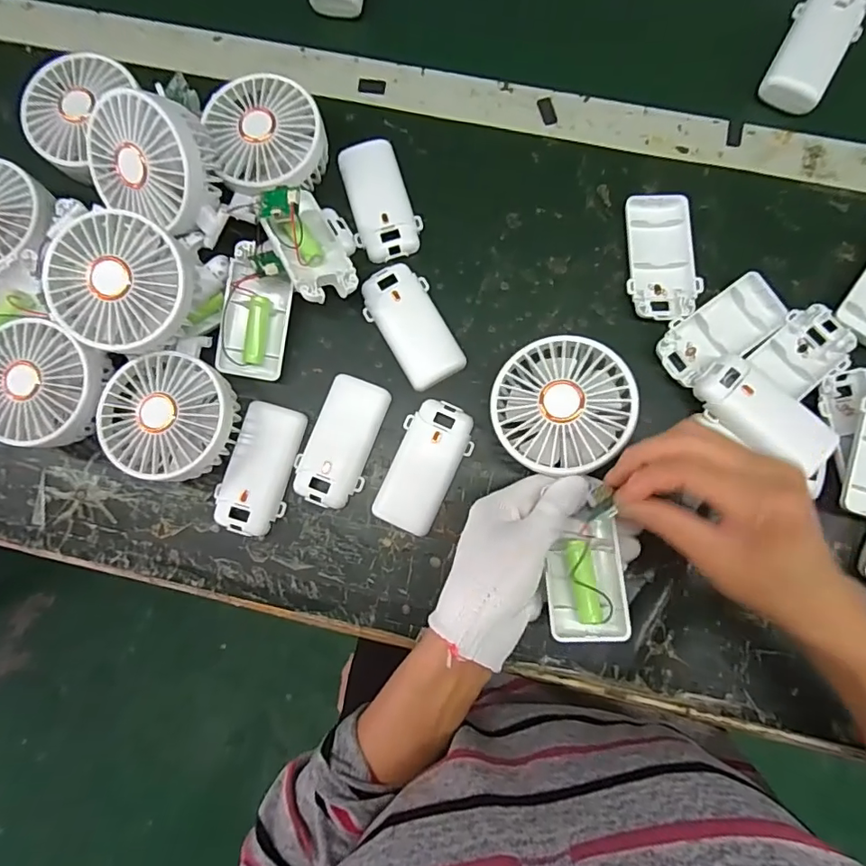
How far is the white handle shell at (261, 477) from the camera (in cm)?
37.4
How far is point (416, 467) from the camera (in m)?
0.359
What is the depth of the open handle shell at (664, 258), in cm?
38.0
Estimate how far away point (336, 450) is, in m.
0.366
